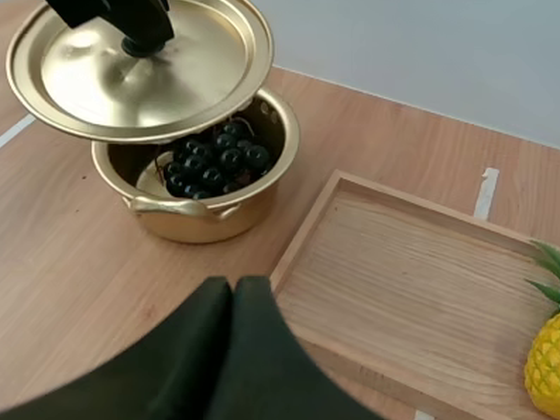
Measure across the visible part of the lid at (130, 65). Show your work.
True span ~ 16.9 cm
Edges: (17, 96), (268, 29)
Apparent span = sqrt((268 - 17)**2 + (96 - 29)**2) = 260 px
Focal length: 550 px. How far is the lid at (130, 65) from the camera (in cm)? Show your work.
Distance = focal length * true span / apparent span = 550 * 16.9 / 260 = 35.8 cm
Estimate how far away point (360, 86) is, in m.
0.611
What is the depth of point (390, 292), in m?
0.416
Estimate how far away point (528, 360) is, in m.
0.347
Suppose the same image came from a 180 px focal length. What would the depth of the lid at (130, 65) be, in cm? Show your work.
Distance = focal length * true span / apparent span = 180 * 16.9 / 260 = 11.7 cm
